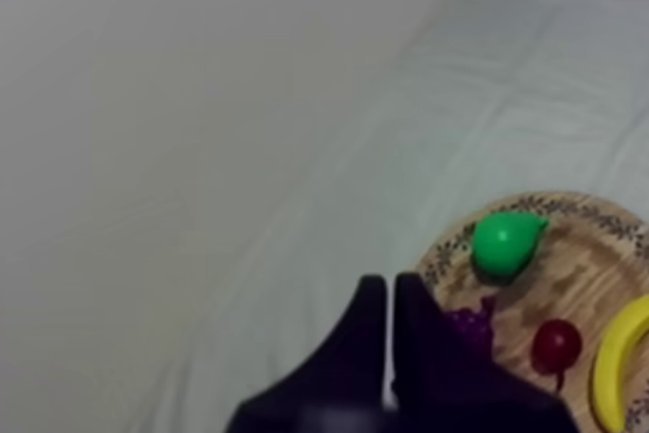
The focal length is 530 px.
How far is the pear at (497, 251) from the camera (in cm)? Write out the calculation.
Real size ≈ 7.8 cm
Endpoints: (486, 275), (518, 211)
Size in the image = √((518 − 486)² + (275 − 211)²) = 72 px
Depth = focal length × real size / size in the image = 530 × 7.8 / 72 = 57.4 cm
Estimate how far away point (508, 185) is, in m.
0.646
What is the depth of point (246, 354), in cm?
63.9
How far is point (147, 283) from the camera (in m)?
0.617
